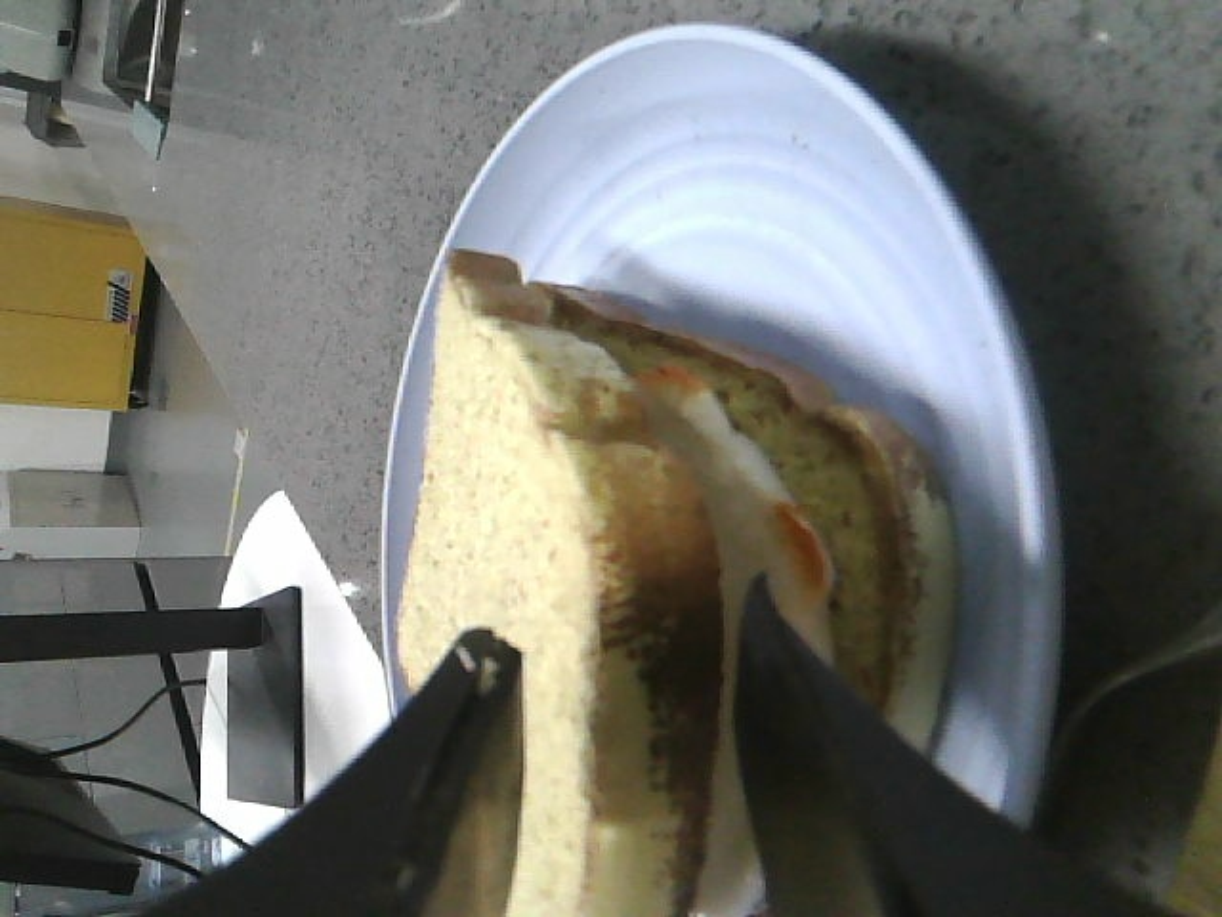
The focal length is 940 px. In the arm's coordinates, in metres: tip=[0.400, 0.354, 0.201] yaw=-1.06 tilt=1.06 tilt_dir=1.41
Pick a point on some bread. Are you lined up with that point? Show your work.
Bread: pixel (575, 533)
Spot straight below the gripper: (629, 694)
Error right in the image ≈ 0.000 m
Error up in the image ≈ 0.019 m
Image right, in the arm's axes = (cos(yaw), sin(yaw)) = (cos(-1.06), sin(-1.06)) = (0.489, -0.872)
Image up, in the arm's axes = (-sin(yaw), cos(yaw)) = (0.872, 0.489)
Move = error right × image right + error up × image up = 0.000 × (0.489, -0.872) + 0.019 × (0.872, 0.489) = (0.017, 0.009) m
Target = tip + move = (0.400, 0.354) + (0.017, 0.009) = (0.417, 0.363) m
Length of the move = √(0.017² + 0.009²) = 0.019 m
Lined up (within 0.02 m)? 0.019 < 0.02, so yes
